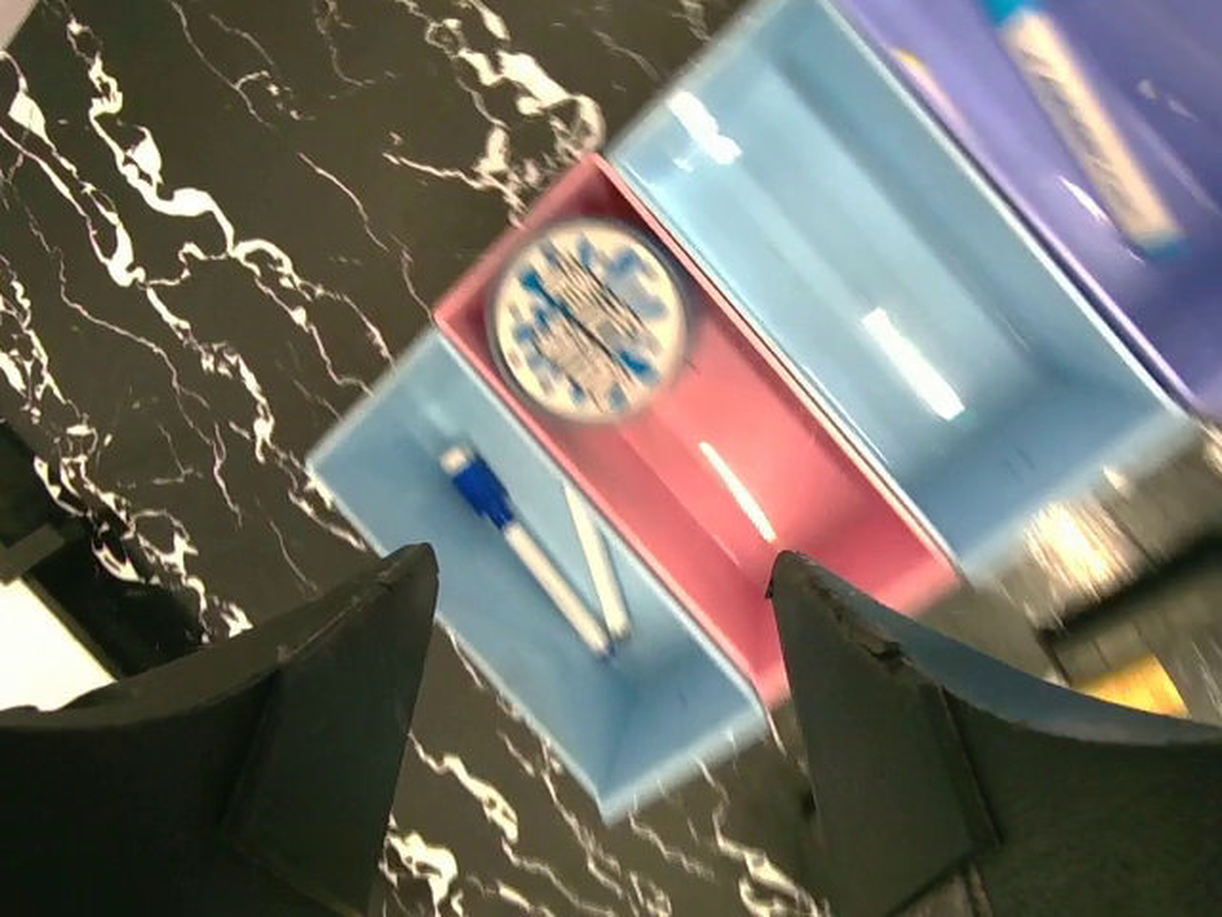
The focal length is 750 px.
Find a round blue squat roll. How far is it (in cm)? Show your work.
Location: (587, 310)
Endpoints: (519, 391), (659, 251)
Apparent size = sqrt((659 - 519)^2 + (391 - 251)^2) = 198 px
Physical size ≈ 6.3 cm
Distance = focal length * physical size / apparent size = 750 * 6.3 / 198 = 23.9 cm
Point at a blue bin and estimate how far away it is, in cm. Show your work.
Location: (634, 721)
Endpoints: (372, 394), (694, 772)
Apparent size = sqrt((694 - 372)^2 + (772 - 394)^2) = 497 px
Physical size ≈ 18.1 cm
Distance = focal length * physical size / apparent size = 750 * 18.1 / 497 = 27.3 cm
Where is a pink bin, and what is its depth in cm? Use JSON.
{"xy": [732, 472], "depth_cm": 30.7}
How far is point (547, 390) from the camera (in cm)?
24.1
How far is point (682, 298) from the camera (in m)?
0.229
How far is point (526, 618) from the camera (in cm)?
30.5
